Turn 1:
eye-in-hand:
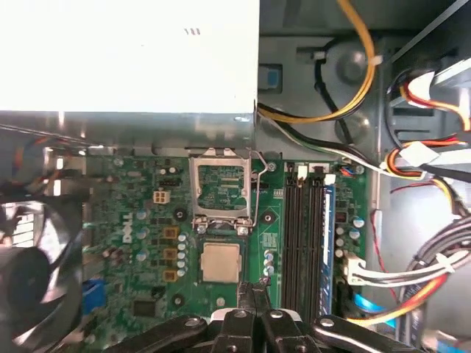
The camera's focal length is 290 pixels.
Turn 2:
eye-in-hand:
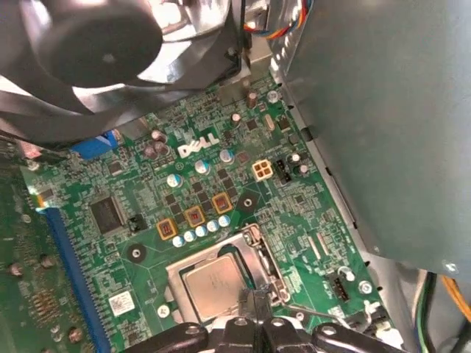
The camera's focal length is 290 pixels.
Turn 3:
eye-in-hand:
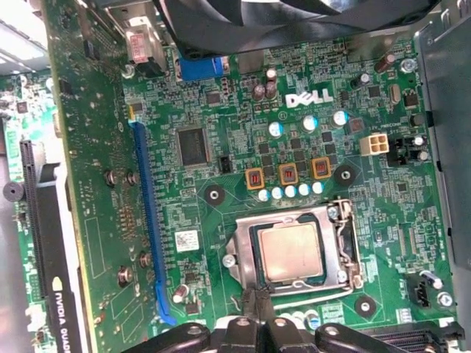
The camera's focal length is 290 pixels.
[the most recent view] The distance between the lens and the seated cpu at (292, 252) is 0.16 meters.
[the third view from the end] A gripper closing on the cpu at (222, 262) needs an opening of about 0.03 meters.
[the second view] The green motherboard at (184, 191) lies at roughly 0.18 meters from the camera.
